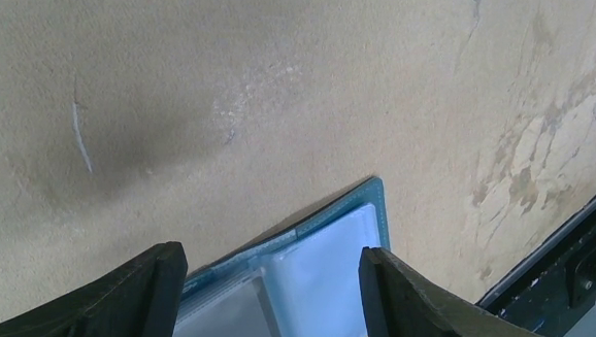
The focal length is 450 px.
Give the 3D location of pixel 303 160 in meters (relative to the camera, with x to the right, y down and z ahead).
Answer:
(0.003, -0.004, 0.211)

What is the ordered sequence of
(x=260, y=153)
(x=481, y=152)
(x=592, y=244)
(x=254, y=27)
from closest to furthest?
(x=254, y=27) → (x=260, y=153) → (x=481, y=152) → (x=592, y=244)

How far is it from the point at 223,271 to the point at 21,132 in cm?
10.2

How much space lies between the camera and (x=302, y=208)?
221 millimetres

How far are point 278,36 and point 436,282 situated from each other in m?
0.217

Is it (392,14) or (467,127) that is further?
(467,127)

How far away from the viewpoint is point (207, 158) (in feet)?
0.604

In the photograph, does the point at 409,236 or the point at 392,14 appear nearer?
the point at 392,14

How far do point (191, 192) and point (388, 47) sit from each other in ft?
0.375

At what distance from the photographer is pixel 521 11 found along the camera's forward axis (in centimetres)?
25.8

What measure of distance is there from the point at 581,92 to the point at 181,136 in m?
0.298

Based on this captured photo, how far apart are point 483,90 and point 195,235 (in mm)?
186

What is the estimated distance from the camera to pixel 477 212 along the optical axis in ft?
1.017

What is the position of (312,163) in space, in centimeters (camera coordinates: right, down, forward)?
(0.7, -0.2, 21.5)

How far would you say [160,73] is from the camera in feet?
0.532

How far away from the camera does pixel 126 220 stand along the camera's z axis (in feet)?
0.572

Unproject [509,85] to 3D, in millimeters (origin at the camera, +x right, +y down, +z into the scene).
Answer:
(131, -51, 276)

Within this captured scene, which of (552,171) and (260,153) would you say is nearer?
(260,153)

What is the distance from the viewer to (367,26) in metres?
0.204

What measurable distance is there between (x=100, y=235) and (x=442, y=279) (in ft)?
0.780

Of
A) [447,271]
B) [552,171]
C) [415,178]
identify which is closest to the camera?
[415,178]

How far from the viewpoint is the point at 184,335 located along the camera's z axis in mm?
189

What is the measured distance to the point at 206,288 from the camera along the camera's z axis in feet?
0.656
